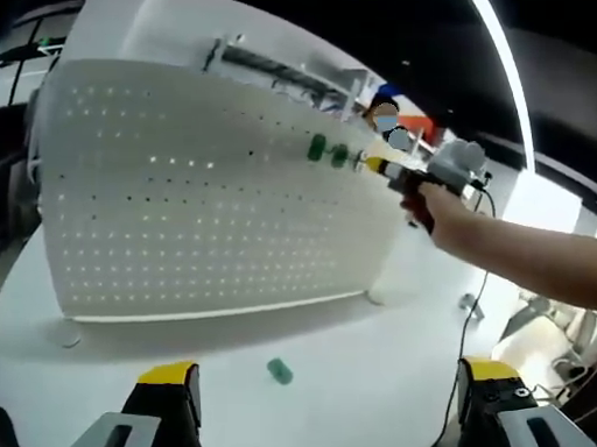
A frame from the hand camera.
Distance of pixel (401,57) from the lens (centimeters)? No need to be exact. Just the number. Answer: 251
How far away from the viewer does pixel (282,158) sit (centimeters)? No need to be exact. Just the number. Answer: 36
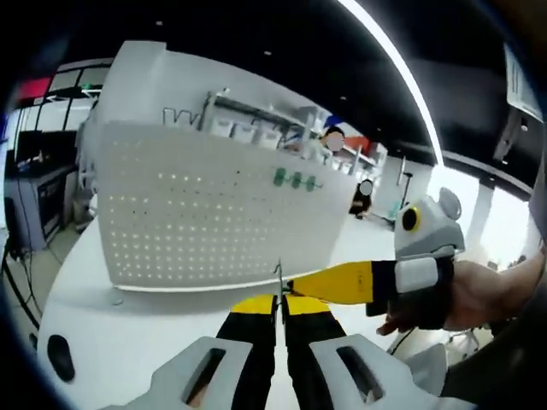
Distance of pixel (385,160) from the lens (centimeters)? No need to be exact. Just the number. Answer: 459
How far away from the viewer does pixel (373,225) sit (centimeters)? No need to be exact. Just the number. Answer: 181
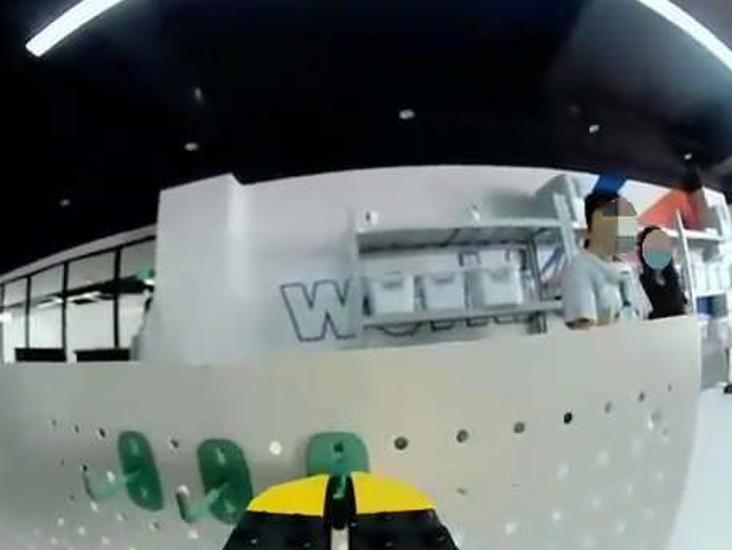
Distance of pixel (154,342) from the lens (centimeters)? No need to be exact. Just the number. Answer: 223
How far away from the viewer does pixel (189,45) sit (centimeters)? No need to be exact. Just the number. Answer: 143
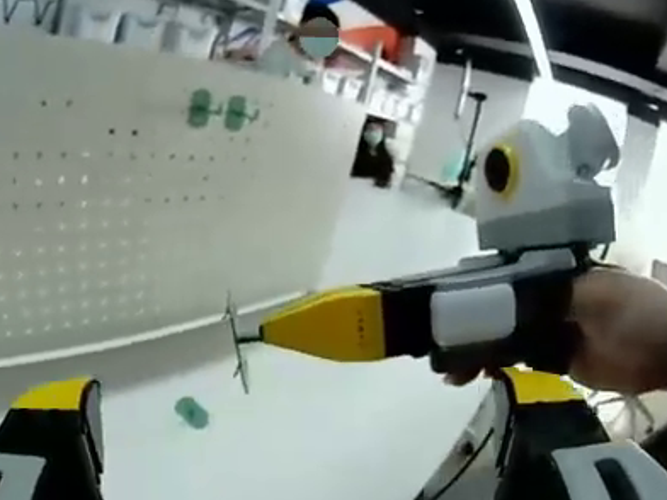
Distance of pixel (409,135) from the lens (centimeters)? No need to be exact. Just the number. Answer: 495
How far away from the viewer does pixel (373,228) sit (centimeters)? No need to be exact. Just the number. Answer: 125
